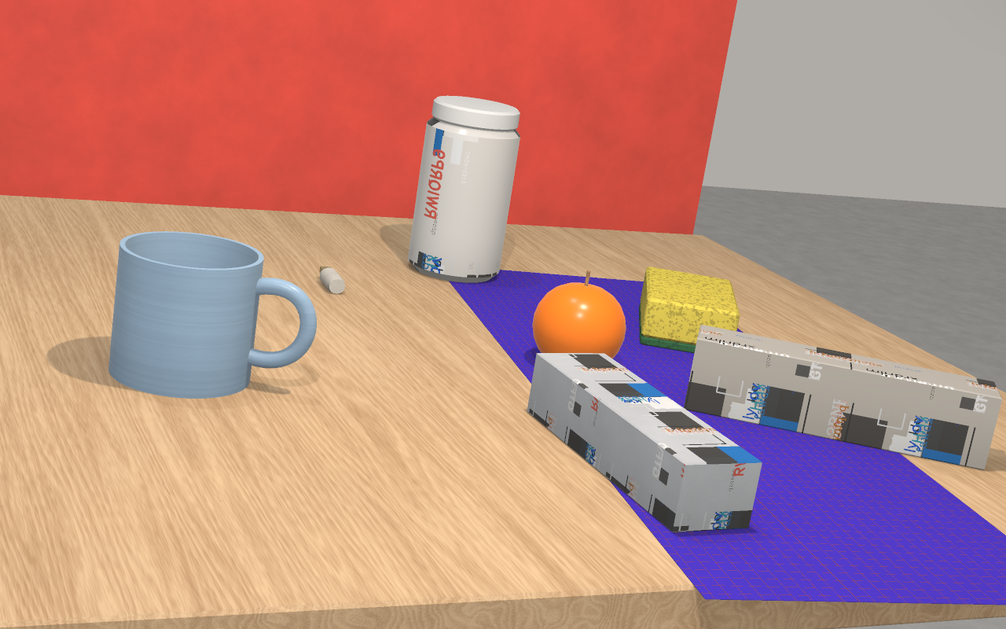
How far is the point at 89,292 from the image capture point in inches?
41.45

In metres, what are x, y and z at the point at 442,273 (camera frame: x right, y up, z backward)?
(-0.048, 0.033, -1.220)

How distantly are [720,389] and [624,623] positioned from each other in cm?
29.1

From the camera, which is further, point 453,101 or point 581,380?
point 453,101

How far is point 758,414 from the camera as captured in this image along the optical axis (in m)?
0.99

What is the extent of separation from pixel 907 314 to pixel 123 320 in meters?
4.04

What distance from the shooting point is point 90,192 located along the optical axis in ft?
4.40

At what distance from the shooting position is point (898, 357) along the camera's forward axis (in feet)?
3.98

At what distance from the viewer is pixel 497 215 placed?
1.22m

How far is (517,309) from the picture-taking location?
3.860 ft

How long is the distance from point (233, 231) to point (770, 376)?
0.50m

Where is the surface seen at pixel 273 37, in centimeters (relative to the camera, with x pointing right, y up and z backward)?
(-20.2, 24.4, -136.1)

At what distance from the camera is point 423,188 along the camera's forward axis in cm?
122.0

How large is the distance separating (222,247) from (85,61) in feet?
1.46

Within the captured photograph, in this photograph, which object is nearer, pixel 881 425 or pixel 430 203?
pixel 881 425

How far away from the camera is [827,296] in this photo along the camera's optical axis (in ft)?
15.51

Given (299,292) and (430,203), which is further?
(430,203)

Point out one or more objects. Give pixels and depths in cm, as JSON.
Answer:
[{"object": "mug", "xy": [195, 315], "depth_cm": 87.1}]
